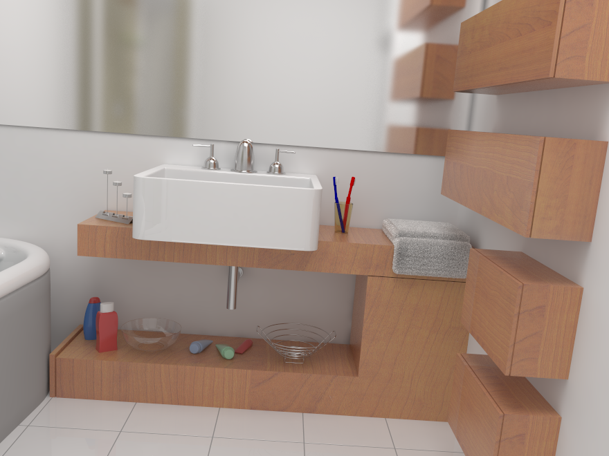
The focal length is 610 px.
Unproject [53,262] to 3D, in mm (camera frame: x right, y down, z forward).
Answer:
(-1104, 154, 2680)

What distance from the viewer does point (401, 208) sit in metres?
2.67

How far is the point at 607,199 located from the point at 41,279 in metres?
1.91

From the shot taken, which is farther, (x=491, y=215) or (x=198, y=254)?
(x=198, y=254)

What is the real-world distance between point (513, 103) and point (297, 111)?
2.89 feet

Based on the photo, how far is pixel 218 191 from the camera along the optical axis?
2.09 meters

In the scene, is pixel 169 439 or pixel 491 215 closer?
pixel 491 215

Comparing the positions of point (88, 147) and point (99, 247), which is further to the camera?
point (88, 147)

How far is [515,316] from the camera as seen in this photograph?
154cm

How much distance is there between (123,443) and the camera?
2.12 m

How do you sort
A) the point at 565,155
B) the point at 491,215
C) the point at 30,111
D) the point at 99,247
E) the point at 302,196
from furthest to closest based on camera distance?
the point at 30,111 → the point at 99,247 → the point at 302,196 → the point at 491,215 → the point at 565,155

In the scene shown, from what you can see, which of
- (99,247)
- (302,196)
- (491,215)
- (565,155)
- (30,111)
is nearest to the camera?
(565,155)

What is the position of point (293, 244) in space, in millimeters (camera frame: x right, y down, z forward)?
(-37, 59, 2132)

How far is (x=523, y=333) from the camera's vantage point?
5.10 ft

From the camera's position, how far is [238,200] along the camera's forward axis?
2099 millimetres

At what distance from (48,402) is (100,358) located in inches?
10.1

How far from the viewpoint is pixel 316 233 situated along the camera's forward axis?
2.15 m

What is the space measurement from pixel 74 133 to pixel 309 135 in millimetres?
994

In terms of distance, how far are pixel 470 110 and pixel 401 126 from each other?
0.97 feet

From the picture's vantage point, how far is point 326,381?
95.5 inches

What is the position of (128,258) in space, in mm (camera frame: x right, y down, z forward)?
(-669, 114, 2319)

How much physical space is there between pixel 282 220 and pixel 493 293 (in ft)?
2.48

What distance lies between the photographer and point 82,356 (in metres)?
2.42
